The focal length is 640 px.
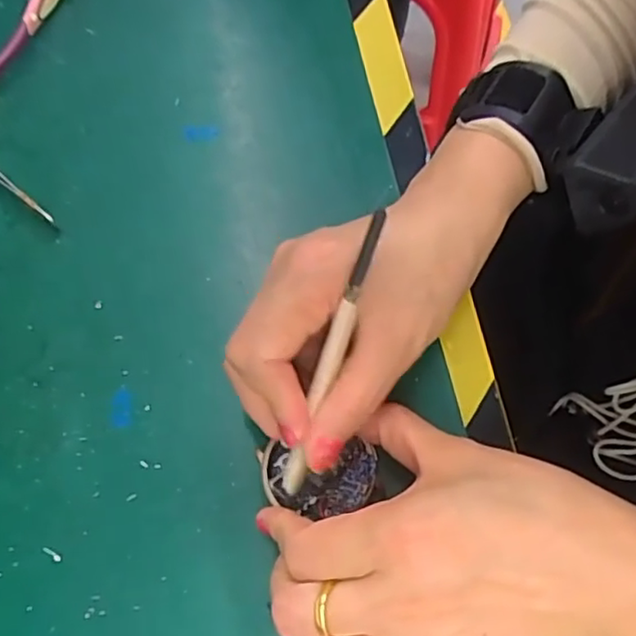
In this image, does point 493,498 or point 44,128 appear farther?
point 44,128

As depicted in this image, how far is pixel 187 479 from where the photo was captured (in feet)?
0.839

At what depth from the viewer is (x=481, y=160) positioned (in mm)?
260

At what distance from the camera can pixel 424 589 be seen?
0.191 meters

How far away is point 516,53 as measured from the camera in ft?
0.917

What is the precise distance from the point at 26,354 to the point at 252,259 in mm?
106

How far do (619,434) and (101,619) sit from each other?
28.4 cm

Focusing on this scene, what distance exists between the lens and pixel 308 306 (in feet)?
0.702

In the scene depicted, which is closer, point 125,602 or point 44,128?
point 125,602

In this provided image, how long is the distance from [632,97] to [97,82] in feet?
0.834

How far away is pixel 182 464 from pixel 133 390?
39 mm

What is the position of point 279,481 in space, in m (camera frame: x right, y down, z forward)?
(-0.015, 0.065, 0.251)

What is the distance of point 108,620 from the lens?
235mm

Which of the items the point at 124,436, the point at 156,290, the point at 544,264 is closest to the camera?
the point at 124,436

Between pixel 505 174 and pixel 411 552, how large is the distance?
0.153 m

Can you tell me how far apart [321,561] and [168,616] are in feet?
0.238

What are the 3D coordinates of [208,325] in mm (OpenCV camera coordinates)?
(-48, 3, 283)

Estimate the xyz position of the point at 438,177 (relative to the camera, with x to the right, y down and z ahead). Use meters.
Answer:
(0.049, -0.057, 0.260)

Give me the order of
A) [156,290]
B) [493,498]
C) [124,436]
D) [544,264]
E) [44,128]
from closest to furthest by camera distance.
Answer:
[493,498]
[124,436]
[156,290]
[44,128]
[544,264]

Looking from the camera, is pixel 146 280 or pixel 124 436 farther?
pixel 146 280

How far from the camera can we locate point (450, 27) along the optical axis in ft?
3.192

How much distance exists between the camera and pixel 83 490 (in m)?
0.255

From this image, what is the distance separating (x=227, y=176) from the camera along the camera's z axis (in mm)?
315
